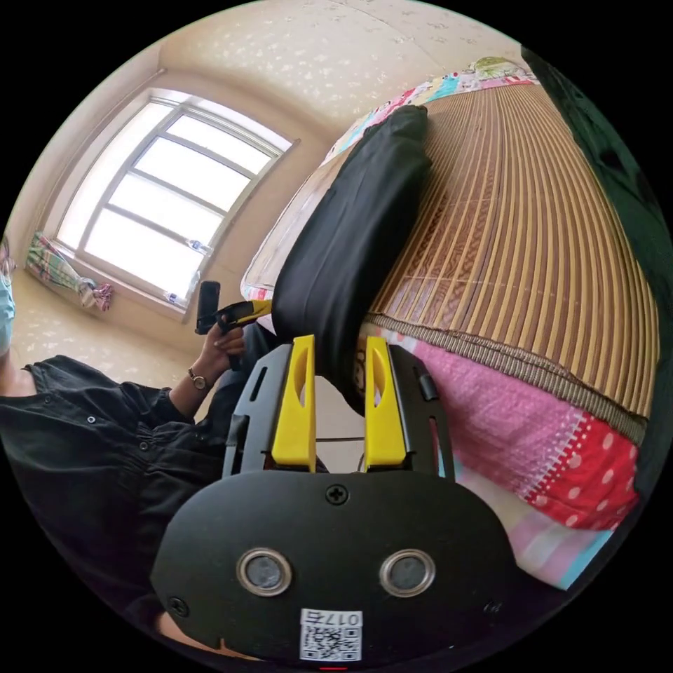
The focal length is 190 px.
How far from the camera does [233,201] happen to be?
1565 millimetres

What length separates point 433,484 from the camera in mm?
44

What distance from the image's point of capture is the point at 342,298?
0.206m

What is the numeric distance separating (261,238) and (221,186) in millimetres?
827

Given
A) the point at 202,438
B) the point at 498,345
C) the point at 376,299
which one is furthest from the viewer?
the point at 202,438

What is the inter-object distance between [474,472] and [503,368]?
82 millimetres

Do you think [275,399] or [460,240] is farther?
[460,240]

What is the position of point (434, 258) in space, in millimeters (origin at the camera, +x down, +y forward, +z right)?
(-84, 169, 98)

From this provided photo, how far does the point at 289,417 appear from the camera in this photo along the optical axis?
7.2 cm

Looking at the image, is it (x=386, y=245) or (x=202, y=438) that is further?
(x=202, y=438)

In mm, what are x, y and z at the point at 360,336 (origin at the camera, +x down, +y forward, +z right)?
(-8, 207, 27)

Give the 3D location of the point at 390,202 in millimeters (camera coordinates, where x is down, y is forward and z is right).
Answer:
(-171, 196, 67)

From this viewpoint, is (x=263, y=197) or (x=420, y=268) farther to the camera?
(x=263, y=197)

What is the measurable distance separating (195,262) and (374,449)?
220.3 centimetres

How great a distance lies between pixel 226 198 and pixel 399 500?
245.1 cm

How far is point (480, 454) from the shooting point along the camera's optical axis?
10.0 cm

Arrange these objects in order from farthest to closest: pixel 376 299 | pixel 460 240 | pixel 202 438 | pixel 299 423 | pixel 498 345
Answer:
pixel 202 438 > pixel 376 299 > pixel 460 240 > pixel 498 345 > pixel 299 423

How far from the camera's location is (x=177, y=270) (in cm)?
148.3

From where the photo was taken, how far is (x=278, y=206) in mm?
1619

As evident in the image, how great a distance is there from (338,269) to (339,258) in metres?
0.022

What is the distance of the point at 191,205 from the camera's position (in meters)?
1.366

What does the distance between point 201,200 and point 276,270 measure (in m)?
1.902

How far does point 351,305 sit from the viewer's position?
0.198 m
